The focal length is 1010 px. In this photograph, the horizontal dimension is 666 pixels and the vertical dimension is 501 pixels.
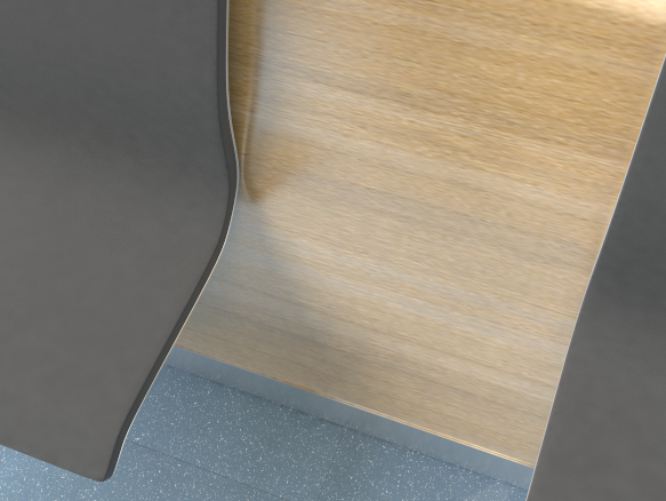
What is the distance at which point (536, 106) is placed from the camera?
1.15 metres

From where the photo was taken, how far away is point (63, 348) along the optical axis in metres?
1.27

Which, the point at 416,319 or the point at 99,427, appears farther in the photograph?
the point at 416,319

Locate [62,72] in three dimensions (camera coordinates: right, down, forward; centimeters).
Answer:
(-34, -23, 127)

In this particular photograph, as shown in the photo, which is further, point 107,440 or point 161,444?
point 161,444

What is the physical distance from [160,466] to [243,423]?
0.15m

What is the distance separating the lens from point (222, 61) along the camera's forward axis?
46.6 inches

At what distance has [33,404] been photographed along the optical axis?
124 centimetres

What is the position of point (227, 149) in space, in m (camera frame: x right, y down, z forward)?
(-0.13, -0.13, 1.29)

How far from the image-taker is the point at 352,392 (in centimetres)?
157

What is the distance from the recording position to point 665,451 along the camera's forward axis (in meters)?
1.19

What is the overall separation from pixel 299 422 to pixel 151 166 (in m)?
0.51

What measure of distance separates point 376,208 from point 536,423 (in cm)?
41

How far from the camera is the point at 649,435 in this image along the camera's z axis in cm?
120

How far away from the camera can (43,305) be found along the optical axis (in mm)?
1311

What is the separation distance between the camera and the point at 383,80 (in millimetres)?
1195

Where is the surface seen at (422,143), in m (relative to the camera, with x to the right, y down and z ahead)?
(0.11, -0.13, 1.23)

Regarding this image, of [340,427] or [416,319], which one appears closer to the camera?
[416,319]

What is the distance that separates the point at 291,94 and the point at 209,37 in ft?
0.47

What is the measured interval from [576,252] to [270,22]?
18.3 inches

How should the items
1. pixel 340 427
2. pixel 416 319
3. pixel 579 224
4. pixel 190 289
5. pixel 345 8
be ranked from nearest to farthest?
1. pixel 345 8
2. pixel 579 224
3. pixel 190 289
4. pixel 416 319
5. pixel 340 427

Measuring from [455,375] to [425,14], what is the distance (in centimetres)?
57

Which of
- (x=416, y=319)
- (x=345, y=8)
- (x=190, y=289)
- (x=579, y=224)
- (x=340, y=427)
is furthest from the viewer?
(x=340, y=427)
